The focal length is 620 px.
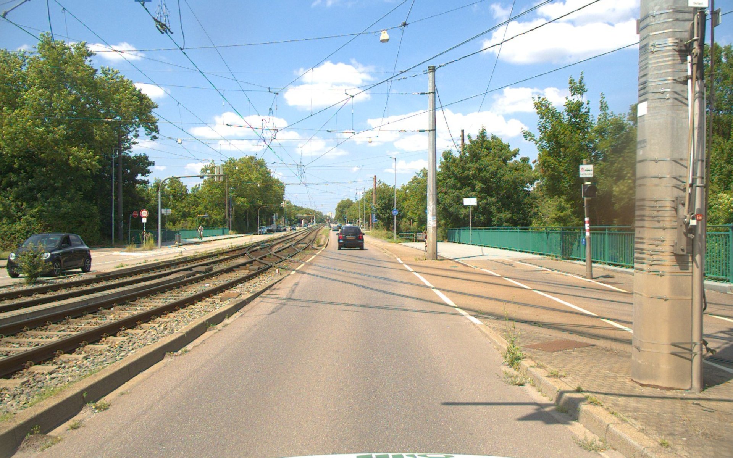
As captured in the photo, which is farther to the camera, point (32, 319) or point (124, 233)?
point (124, 233)

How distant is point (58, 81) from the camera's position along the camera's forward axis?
52.6 meters

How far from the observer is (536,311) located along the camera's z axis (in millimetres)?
11437

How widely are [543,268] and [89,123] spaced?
49664 millimetres

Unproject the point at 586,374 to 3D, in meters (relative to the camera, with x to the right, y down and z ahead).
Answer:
(2.08, 1.39, 5.99)

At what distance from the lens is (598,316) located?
1086cm

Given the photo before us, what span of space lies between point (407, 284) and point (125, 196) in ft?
176

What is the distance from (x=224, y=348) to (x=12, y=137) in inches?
2011

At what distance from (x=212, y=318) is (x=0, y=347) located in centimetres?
280

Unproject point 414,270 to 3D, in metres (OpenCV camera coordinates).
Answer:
(1.43, 1.47, 21.04)

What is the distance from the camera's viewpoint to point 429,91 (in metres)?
28.6

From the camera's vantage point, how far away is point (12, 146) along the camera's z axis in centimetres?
5028

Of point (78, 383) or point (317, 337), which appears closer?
point (78, 383)

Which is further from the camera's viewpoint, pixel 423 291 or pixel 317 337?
pixel 423 291

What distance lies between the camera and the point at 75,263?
76.6ft

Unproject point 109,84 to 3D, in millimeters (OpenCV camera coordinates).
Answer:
(-24174, -12354, 56612)

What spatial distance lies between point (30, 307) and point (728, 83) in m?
46.0

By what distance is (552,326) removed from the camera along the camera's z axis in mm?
9990

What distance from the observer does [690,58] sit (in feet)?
18.7

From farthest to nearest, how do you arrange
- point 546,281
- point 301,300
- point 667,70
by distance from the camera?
point 546,281, point 301,300, point 667,70

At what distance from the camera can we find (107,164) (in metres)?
59.5

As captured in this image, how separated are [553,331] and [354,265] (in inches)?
611

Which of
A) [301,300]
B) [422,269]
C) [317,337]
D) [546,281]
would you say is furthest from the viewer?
[422,269]
